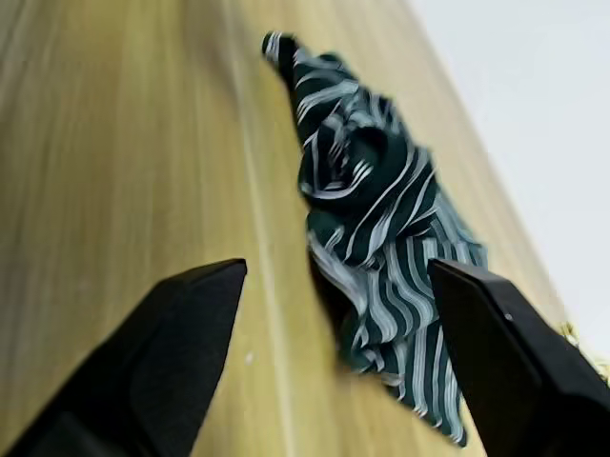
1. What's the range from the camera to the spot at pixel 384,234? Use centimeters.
I'd estimate 23 cm.
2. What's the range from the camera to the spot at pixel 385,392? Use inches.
Around 9 in.
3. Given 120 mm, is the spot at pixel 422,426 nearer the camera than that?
no
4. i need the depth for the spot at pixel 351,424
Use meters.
The depth is 0.19 m.
